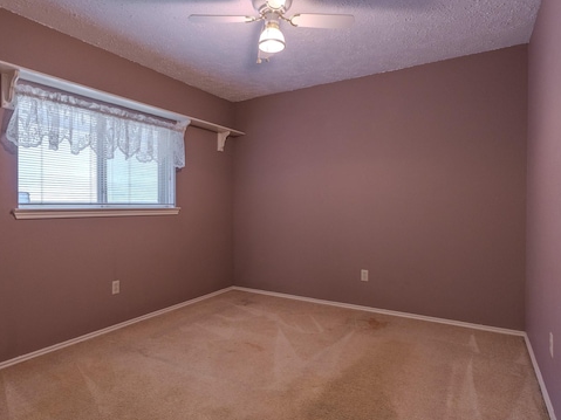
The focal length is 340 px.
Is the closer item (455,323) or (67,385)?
(67,385)

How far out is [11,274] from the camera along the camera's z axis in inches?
86.7

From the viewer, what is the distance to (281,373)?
218cm

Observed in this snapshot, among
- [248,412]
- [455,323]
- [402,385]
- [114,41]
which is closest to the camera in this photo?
[248,412]

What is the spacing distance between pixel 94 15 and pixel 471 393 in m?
3.38

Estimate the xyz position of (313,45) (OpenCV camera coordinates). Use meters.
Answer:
(0.26, -1.35, 2.80)

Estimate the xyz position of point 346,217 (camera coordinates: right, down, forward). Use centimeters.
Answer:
(69, 8, 368)

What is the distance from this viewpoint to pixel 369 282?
11.7 feet

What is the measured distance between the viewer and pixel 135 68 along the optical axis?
119 inches

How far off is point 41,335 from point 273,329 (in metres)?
1.78

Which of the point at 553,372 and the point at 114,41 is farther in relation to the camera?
the point at 114,41

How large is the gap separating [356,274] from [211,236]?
5.62 ft

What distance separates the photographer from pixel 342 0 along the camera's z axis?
2236mm

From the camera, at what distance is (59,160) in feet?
8.30

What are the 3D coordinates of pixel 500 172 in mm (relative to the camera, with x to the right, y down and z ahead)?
(1849, -316, 3015)

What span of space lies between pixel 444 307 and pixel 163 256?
273 centimetres

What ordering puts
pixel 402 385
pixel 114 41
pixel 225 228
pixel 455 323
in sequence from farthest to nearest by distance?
pixel 225 228, pixel 455 323, pixel 114 41, pixel 402 385

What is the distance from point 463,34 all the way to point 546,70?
0.81m

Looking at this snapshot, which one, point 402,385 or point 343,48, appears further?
point 343,48

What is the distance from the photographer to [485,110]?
306 cm

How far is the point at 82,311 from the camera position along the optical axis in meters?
2.64

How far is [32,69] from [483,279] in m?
3.90

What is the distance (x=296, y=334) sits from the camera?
2863 mm
